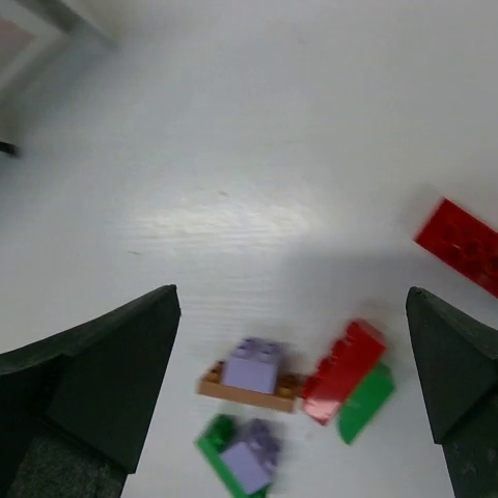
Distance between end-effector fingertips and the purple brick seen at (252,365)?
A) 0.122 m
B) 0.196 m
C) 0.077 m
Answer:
A
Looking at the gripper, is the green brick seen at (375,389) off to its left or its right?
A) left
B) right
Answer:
B
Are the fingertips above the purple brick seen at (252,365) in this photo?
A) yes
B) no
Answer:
A
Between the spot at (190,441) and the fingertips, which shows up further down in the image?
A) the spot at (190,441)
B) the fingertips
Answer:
A
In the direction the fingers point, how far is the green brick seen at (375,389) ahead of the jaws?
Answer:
0.011 m
